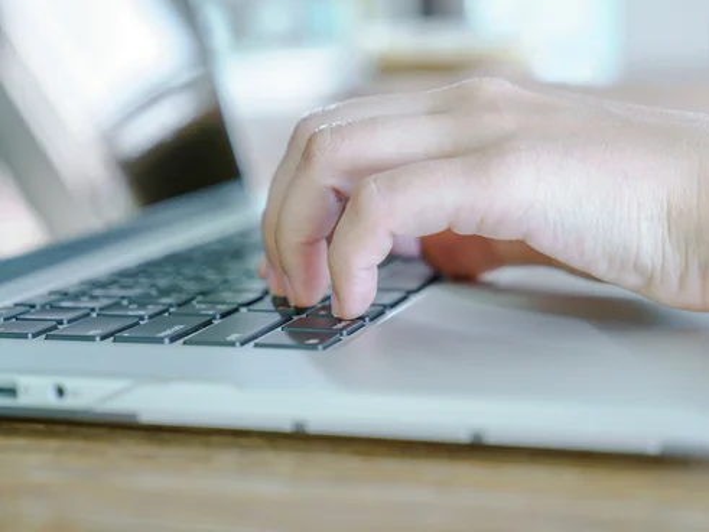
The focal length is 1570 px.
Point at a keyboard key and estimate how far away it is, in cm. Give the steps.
Position in the image: (238, 330)
Edge pixels: (184, 343), (288, 317)
Apparent size = √((288 − 184)² + (343 − 317)²) = 107 px
Actual size ≈ 2.0 cm
Distance from the camera = focal length × actual size ÷ apparent size = 1570 × 2.0 ÷ 107 = 29.3 cm
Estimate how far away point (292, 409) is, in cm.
25.0
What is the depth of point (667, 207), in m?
0.28
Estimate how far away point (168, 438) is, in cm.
25.8
